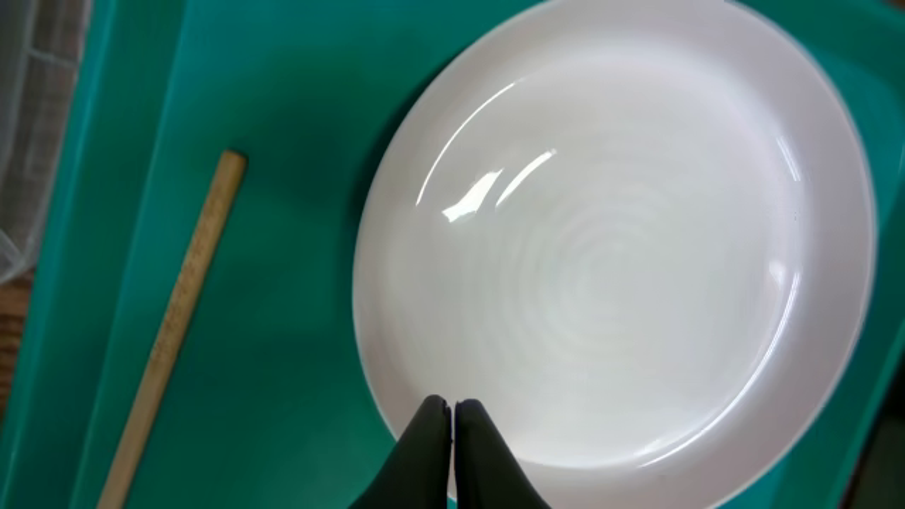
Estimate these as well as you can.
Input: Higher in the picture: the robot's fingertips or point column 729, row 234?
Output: Point column 729, row 234
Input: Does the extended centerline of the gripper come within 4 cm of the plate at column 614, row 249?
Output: No
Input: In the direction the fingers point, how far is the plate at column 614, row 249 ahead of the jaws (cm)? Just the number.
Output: 7.3
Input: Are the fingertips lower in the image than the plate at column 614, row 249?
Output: Yes
